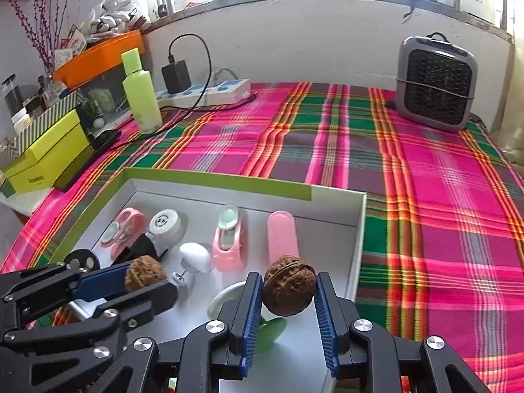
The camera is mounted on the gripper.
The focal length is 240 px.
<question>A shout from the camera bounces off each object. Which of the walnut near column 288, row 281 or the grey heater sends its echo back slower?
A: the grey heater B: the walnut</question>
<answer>A</answer>
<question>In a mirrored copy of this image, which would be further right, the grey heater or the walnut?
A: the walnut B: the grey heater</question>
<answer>A</answer>
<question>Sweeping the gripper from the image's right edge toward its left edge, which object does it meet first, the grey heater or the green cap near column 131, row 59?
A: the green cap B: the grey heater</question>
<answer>B</answer>
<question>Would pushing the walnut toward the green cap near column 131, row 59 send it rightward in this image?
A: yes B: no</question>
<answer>B</answer>
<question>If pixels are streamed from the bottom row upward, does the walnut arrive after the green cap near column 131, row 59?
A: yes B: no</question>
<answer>B</answer>
